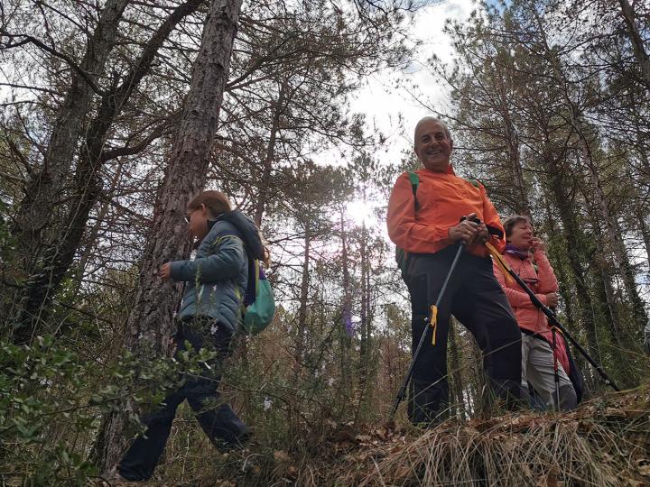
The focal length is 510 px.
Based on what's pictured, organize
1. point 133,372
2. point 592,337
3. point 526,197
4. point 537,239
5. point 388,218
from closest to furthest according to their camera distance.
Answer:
point 133,372 → point 388,218 → point 537,239 → point 592,337 → point 526,197

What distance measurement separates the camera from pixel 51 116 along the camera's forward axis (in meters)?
6.45

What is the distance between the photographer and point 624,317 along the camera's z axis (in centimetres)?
553

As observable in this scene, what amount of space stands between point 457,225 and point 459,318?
23.9 inches

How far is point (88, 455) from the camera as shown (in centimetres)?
296

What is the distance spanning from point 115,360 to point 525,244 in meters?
3.26

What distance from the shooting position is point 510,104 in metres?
10.5

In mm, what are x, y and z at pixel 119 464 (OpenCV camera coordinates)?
(-1018, 1100, 2611)

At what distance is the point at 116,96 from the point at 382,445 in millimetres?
4898

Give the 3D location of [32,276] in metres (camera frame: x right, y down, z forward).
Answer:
(-1.29, 0.15, 2.36)

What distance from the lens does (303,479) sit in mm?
1976

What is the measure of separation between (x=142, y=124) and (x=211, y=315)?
15.1 ft

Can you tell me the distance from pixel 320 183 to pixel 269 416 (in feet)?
21.2

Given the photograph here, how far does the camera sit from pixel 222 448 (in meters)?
2.41

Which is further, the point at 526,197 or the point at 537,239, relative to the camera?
the point at 526,197

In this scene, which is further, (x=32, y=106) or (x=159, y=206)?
(x=32, y=106)

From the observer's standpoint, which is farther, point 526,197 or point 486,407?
point 526,197

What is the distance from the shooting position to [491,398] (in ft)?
7.91

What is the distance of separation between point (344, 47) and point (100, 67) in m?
2.90

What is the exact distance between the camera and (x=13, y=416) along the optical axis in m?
1.84

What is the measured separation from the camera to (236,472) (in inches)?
83.0

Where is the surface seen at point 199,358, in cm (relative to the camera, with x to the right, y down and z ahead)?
(-46, 43, 191)

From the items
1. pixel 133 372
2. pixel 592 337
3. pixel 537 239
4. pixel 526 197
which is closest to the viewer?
pixel 133 372
